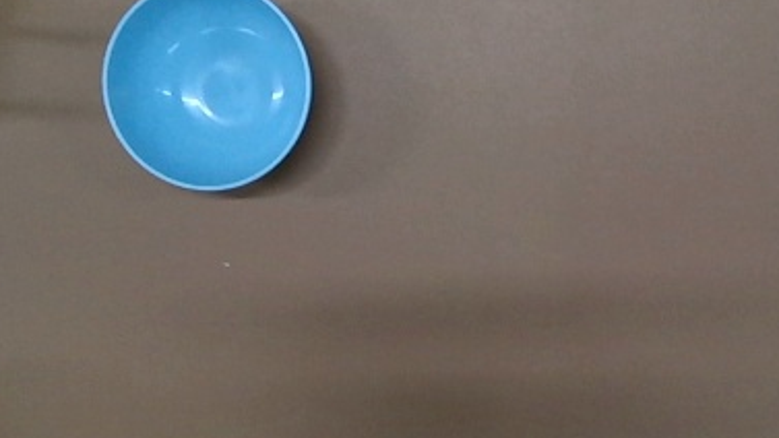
In reality, the glossy blue bowl is 135 mm wide.
